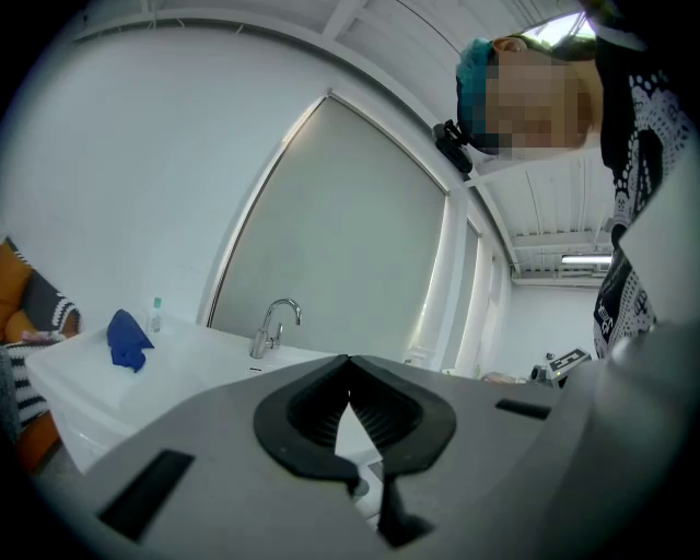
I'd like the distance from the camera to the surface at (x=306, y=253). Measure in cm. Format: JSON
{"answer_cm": 89.4}

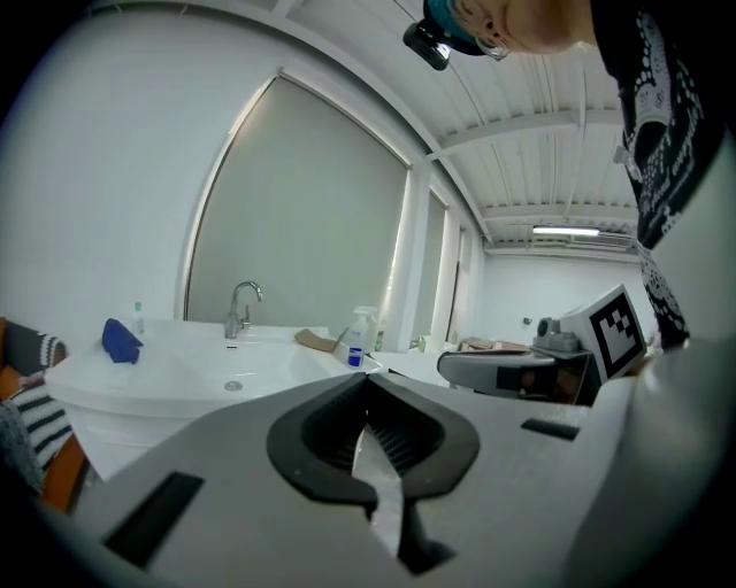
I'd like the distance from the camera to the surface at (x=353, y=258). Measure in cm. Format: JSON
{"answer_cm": 136.9}

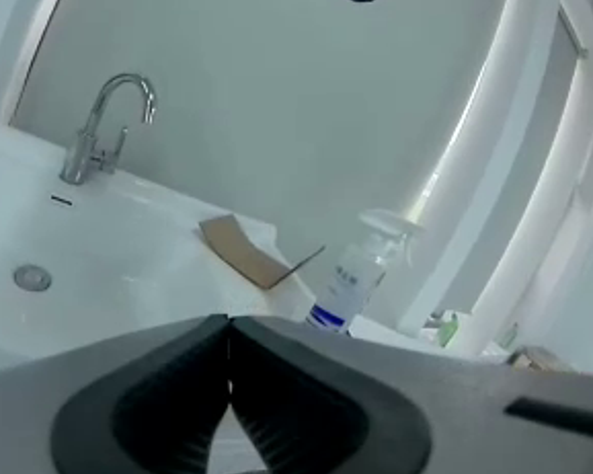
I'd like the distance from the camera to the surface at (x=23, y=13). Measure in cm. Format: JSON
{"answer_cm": 38.8}

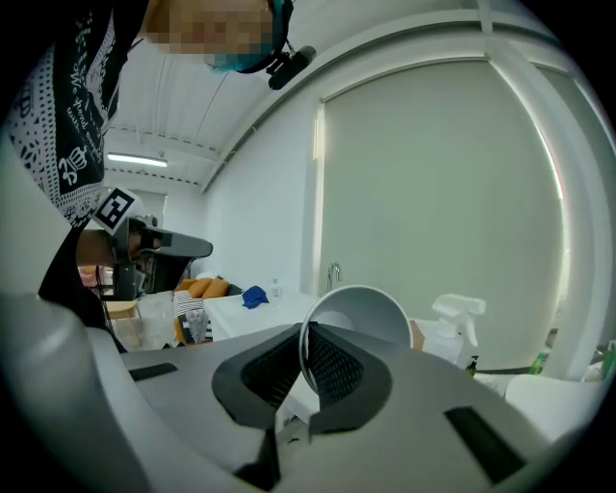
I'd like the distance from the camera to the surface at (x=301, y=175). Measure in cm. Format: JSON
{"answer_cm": 94.5}

